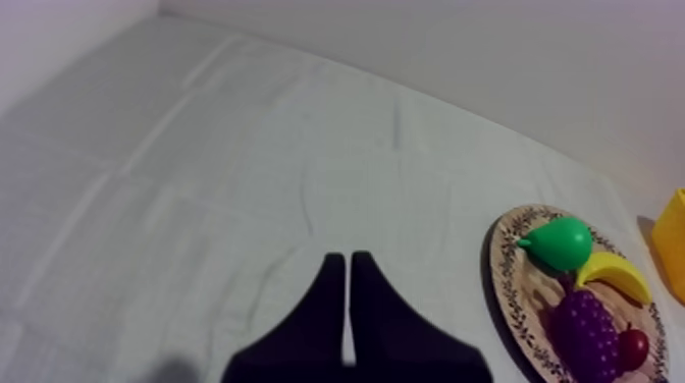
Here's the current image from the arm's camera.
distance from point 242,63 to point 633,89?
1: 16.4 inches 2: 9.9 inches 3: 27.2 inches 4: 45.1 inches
3

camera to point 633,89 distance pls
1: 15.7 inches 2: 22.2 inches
2

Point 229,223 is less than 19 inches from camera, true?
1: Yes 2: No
1

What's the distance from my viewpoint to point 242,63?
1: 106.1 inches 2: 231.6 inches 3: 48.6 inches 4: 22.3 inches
4

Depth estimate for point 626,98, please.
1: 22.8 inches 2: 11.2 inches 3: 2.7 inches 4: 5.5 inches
1

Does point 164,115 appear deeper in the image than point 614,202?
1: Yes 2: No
2

